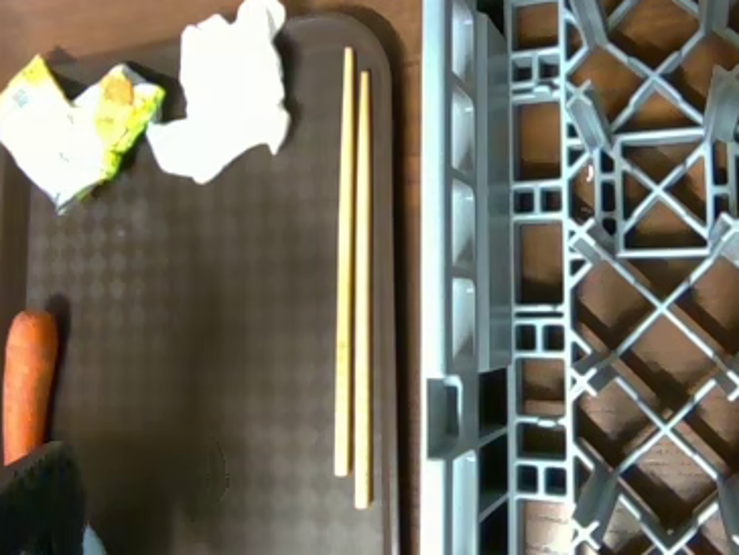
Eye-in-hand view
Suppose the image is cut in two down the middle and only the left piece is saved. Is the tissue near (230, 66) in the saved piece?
yes
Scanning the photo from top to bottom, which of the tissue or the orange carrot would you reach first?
the tissue
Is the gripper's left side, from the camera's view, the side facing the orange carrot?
yes
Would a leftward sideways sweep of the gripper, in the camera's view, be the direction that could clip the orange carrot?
yes
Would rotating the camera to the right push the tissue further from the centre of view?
yes
